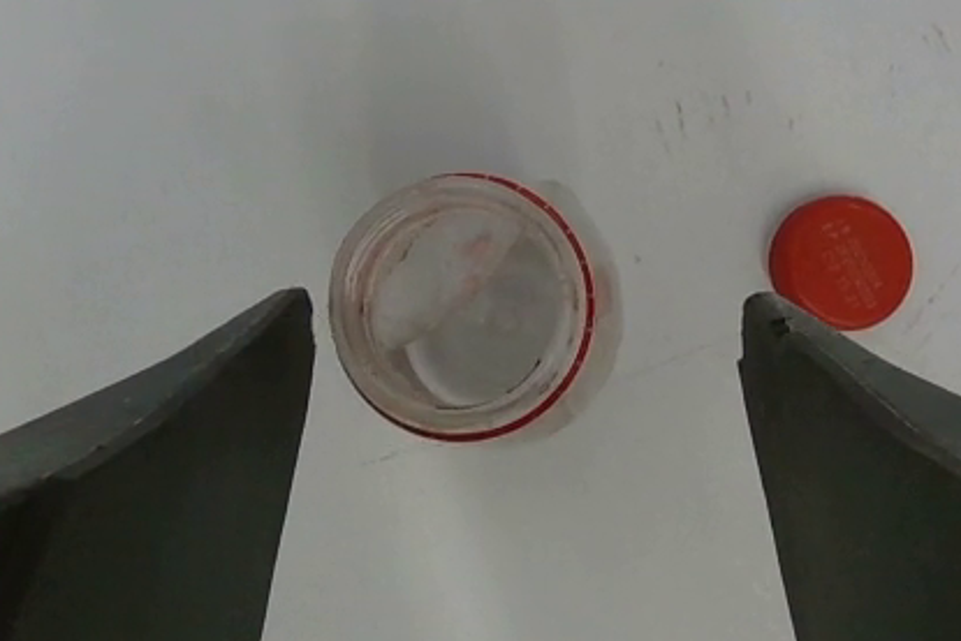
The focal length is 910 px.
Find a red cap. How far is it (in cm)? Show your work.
Location: (837, 253)
Edges: (784, 222), (905, 296)
Span in the image = √((905 - 784)² + (296 - 222)²) = 142 px
Actual span ≈ 4.0 cm
Depth = focal length · actual span / span in the image = 910 · 4.0 / 142 = 25.6 cm
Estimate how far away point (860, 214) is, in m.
0.262
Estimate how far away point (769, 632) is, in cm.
25.8
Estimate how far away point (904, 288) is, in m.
0.259
